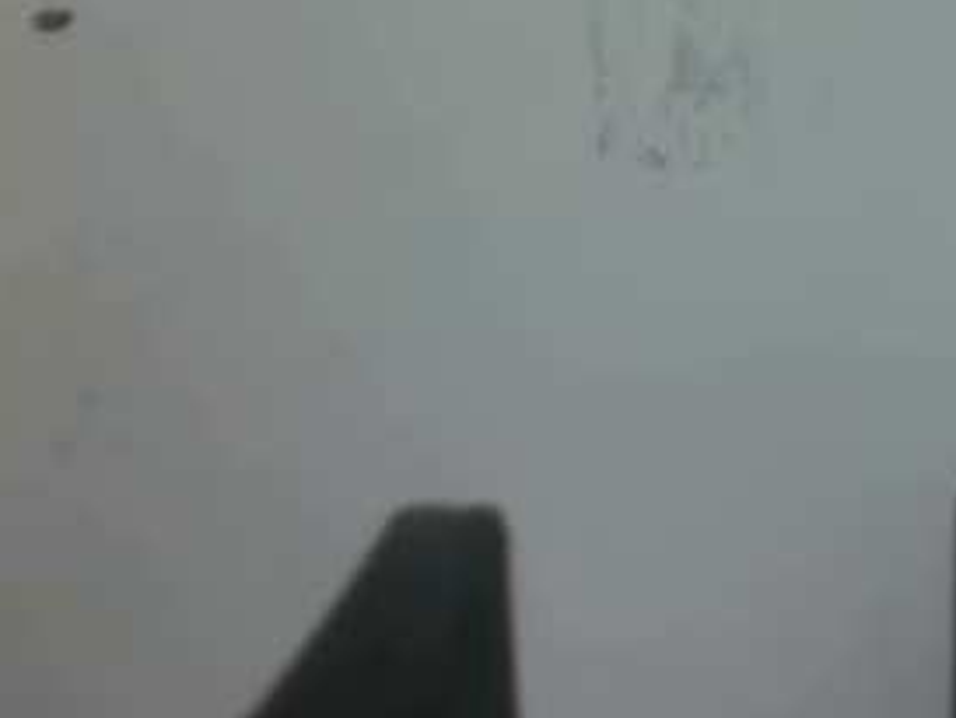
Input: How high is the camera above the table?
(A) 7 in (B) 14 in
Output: (B) 14 in
